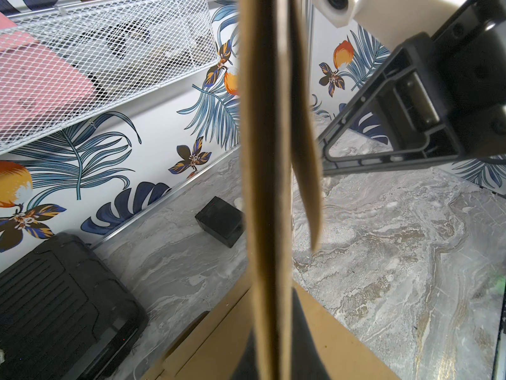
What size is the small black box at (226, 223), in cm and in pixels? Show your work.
Actual size ≈ 11.0 cm
Edges: (203, 207), (241, 234)
Size in pixels = √((241 - 203)² + (234 - 207)²) = 47 px
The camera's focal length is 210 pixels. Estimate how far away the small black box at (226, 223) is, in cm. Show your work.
Depth = focal length × actual size / size in pixels = 210 × 11.0 / 47 = 49.1 cm
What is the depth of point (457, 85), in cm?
11.8
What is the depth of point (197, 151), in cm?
61.1
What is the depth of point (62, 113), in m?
0.26
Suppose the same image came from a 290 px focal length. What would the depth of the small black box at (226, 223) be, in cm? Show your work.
Depth = focal length × actual size / size in pixels = 290 × 11.0 / 47 = 67.9 cm
